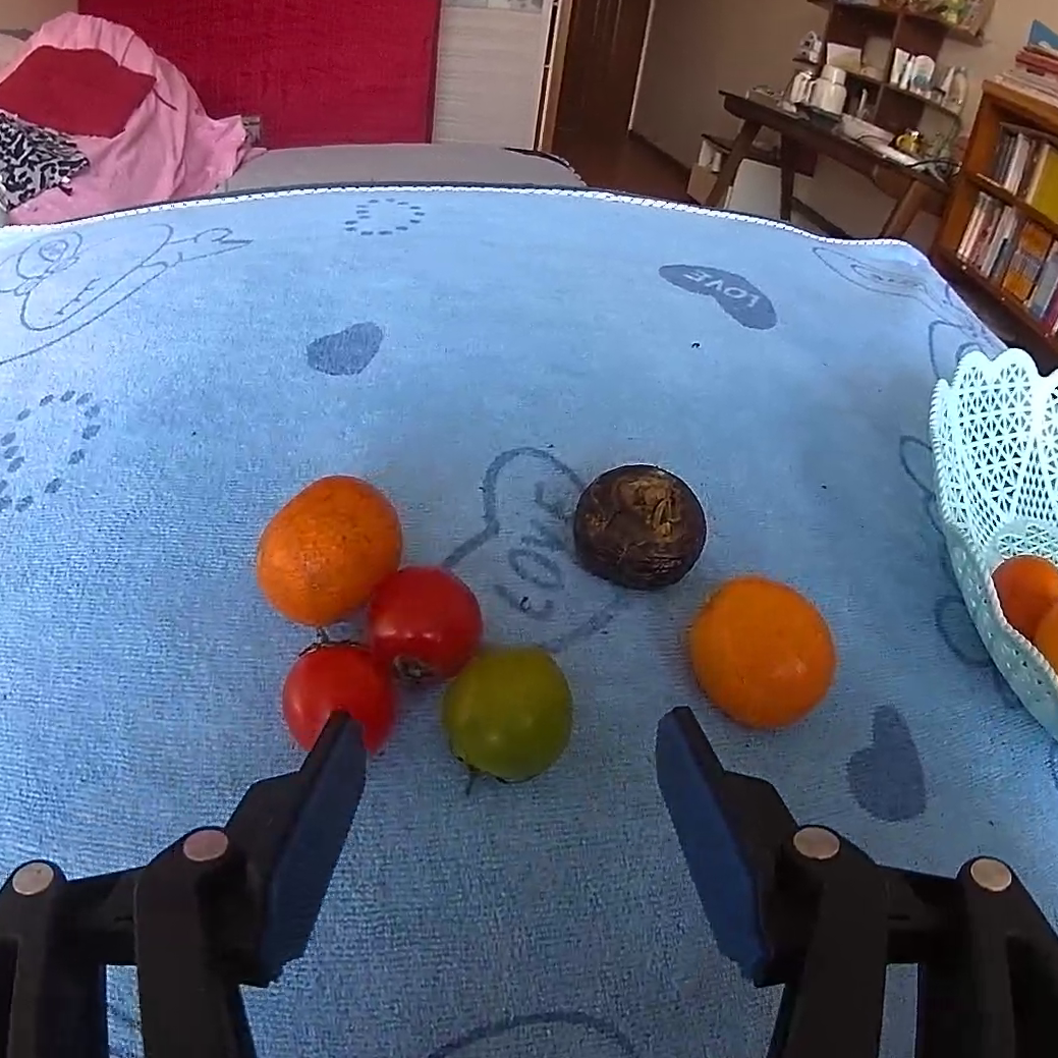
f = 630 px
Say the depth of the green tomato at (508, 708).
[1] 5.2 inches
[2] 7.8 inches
1
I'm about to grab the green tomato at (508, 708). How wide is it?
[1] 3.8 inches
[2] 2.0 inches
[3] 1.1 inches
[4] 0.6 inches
3
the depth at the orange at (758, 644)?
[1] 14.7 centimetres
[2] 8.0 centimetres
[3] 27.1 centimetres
1
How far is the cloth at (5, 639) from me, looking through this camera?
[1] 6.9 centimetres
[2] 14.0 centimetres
2
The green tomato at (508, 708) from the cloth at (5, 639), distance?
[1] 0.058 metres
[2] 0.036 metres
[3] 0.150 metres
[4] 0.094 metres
3
